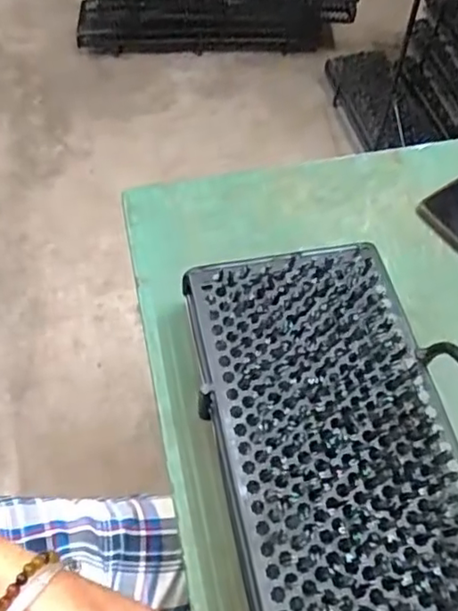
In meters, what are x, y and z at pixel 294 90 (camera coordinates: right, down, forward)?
(0.166, -0.552, 1.528)

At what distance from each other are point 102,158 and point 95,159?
17 millimetres

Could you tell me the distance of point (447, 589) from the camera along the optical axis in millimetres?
333

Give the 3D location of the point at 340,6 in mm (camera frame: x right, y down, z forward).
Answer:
(271, -731, 1460)

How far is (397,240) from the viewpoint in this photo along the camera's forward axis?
54.0cm

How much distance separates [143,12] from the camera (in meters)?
1.507

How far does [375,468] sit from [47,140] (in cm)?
130.5

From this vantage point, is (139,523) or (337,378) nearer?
(337,378)

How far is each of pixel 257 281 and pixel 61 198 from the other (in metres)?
0.930

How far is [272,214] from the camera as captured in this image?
545 mm

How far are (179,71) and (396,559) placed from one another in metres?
1.409

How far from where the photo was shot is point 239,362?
396 millimetres

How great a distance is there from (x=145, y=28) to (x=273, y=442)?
1.439 meters

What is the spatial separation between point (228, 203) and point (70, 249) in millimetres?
758

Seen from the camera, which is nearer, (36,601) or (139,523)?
(36,601)

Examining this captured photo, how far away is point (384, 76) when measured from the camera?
4.719 ft

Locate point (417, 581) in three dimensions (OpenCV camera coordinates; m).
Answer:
(0.103, 0.151, 0.334)

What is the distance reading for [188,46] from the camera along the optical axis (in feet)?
5.243

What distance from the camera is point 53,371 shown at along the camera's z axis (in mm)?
1124

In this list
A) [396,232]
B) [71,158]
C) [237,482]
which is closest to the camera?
[237,482]

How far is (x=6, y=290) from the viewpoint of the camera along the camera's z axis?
1.221m

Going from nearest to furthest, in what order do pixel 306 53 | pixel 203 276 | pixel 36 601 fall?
pixel 36 601, pixel 203 276, pixel 306 53

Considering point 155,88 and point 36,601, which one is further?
point 155,88
